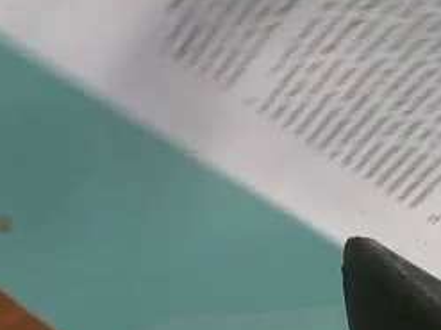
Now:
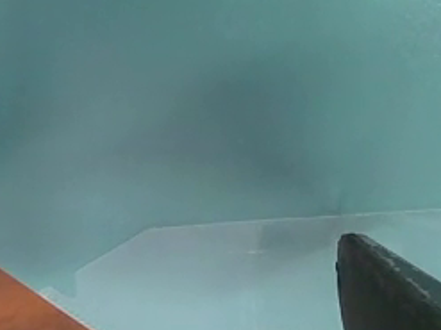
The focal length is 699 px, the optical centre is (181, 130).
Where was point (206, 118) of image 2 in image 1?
[186, 253]
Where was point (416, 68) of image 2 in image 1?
[300, 224]
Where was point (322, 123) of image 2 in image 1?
[253, 256]
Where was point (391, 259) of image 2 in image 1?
on the gripper
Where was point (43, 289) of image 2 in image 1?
out of view
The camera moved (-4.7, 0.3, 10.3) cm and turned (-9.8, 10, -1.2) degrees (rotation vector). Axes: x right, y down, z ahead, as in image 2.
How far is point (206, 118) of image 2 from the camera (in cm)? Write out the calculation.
In image 1: (186, 253)
Lens distortion: small
Without the rotation = (186, 253) rotated by (9.8, -10, 1.2) degrees = (62, 132)
Parallax in x = 62 - 206 = -144 px
Pixels from centre = 62 - 181 = -119 px
Depth = (focal length * move right - pixels from centre * move ahead) / parallax = (699 * (-4.7) - (-119) * 10.3) / (-144) = (-3285.3 - (-1225.7)) / (-144) = -2059.6 / (-144) = 14.3 cm
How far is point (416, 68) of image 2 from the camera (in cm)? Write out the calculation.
In image 1: (300, 224)
Lens distortion: small
Without the rotation = (300, 224) rotated by (9.8, -10, 1.2) degrees = (175, 104)
Parallax in x = 175 - 416 = -241 px
Pixels from centre = 175 - 181 = -6 px
Depth = (focal length * move right - pixels from centre * move ahead) / parallax = (699 * (-4.7) - (-6) * 10.3) / (-241) = (-3285.3 - (-61.8)) / (-241) = -3223.5 / (-241) = 13.4 cm
